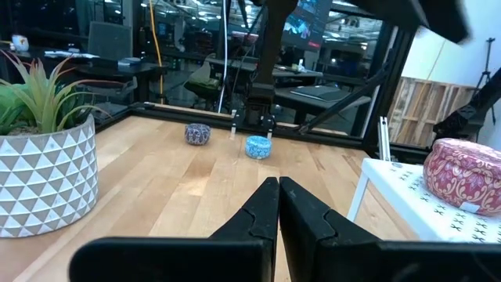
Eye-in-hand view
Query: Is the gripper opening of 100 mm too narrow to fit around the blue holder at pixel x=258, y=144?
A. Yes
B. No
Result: B
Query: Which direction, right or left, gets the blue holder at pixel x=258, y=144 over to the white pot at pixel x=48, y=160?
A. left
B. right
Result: A
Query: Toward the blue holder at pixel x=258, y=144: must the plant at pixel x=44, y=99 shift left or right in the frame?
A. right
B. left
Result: A
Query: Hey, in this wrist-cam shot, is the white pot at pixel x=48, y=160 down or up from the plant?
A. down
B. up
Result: A
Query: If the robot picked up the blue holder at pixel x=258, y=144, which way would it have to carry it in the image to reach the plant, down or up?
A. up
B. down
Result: A
